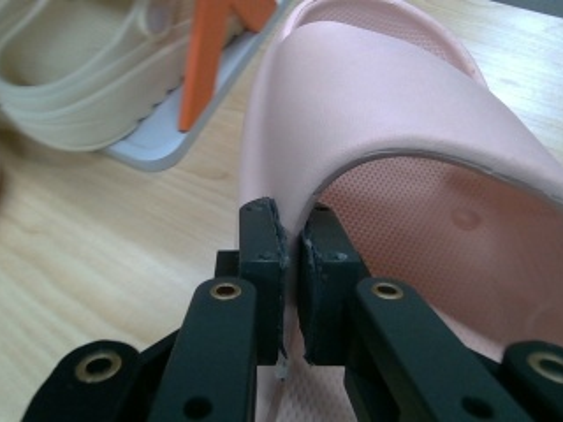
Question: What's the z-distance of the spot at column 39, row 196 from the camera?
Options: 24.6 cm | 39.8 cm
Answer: 24.6 cm

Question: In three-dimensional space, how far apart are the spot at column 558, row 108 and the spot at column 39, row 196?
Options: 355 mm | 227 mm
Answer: 355 mm

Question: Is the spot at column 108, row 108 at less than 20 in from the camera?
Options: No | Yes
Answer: Yes

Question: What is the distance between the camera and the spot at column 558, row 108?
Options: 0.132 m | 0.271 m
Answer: 0.271 m

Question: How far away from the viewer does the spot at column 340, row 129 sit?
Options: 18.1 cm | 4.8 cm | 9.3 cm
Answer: 9.3 cm

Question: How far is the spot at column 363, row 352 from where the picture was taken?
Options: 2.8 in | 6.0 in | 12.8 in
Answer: 2.8 in

